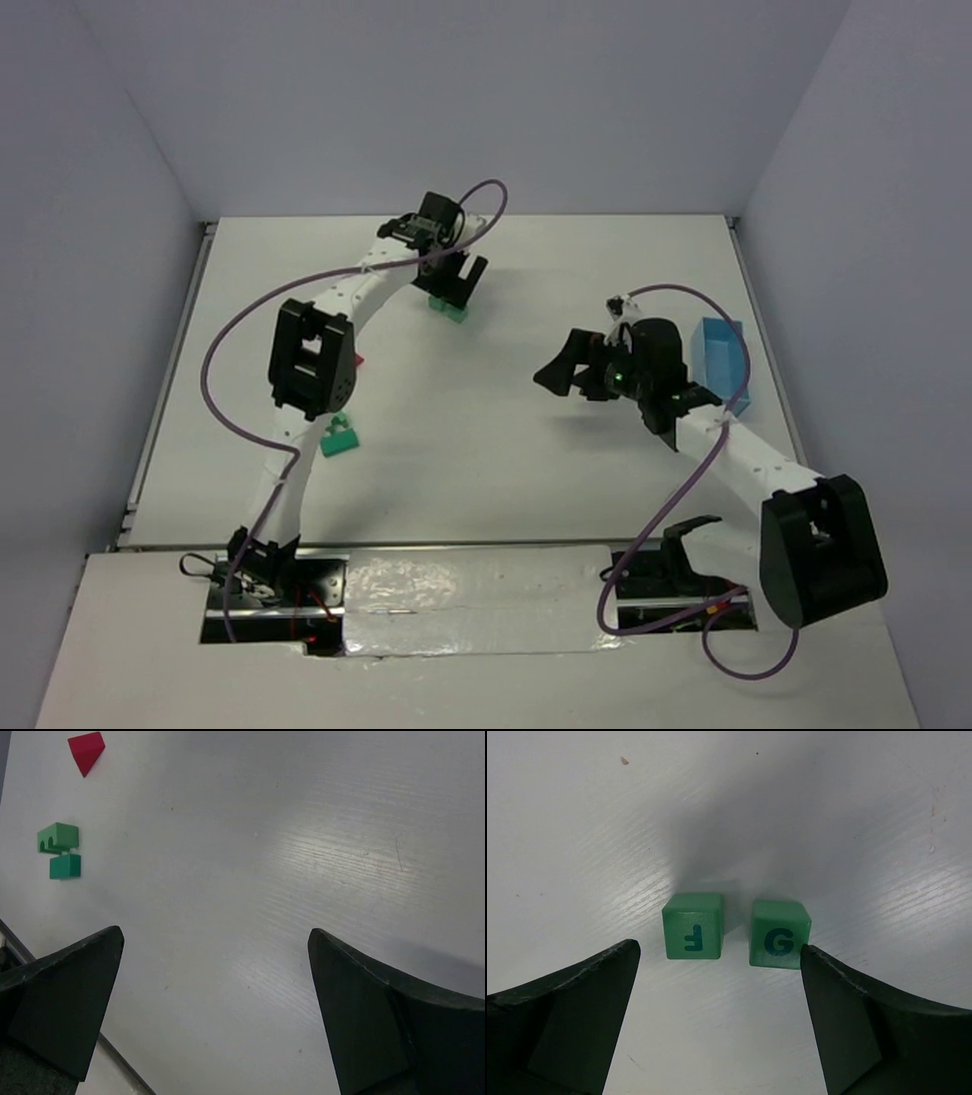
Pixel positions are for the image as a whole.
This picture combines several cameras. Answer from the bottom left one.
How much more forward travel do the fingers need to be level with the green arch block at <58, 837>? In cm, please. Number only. 24.3
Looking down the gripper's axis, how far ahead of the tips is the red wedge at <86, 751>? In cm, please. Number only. 31.4
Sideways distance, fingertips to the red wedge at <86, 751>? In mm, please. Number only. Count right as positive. -172
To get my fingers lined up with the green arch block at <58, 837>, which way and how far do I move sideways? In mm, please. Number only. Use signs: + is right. -215
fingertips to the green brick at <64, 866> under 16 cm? No
